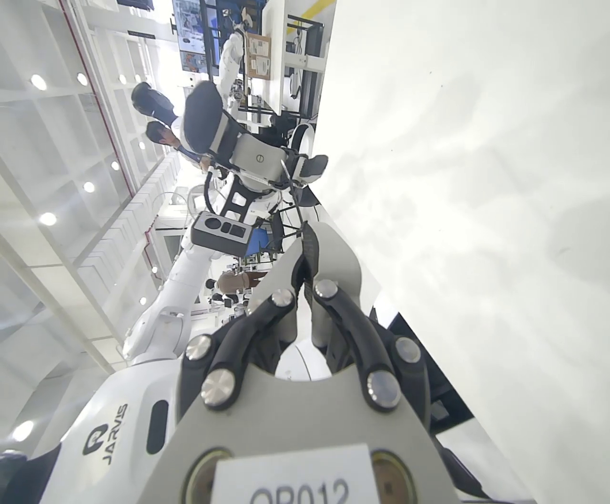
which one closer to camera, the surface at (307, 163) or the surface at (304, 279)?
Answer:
The surface at (304, 279)
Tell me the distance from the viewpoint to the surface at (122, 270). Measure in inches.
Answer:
Roughly 156.8 inches
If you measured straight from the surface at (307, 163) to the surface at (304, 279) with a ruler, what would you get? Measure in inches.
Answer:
Roughly 6.1 inches
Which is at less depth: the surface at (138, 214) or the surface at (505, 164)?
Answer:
The surface at (505, 164)
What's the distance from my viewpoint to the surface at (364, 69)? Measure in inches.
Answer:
Roughly 13.9 inches
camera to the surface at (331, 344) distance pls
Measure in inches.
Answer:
Roughly 3.4 inches
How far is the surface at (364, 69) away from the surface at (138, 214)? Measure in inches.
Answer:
Roughly 214.9 inches
